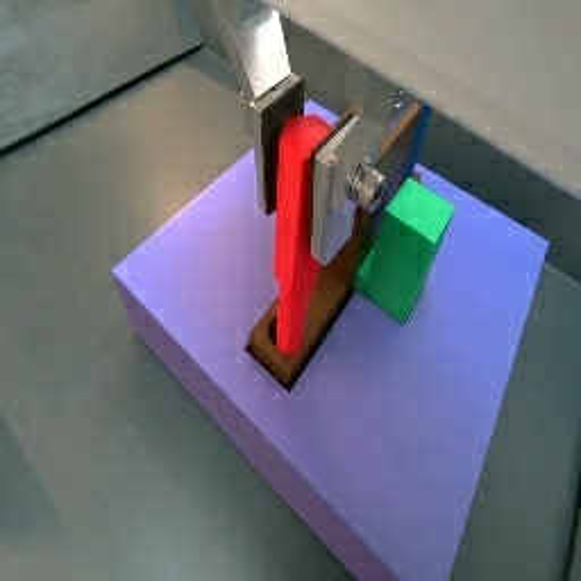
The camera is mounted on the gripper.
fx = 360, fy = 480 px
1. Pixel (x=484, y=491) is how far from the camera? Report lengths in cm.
It's 23.1 cm away.
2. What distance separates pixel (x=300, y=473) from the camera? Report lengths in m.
About 0.178 m from the camera.
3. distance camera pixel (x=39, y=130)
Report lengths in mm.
The depth is 385 mm.
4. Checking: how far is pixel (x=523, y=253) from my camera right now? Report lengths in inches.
Roughly 10.4 in.
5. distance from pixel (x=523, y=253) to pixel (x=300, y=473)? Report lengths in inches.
approx 8.4 in
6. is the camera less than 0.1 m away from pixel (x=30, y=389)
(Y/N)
N.
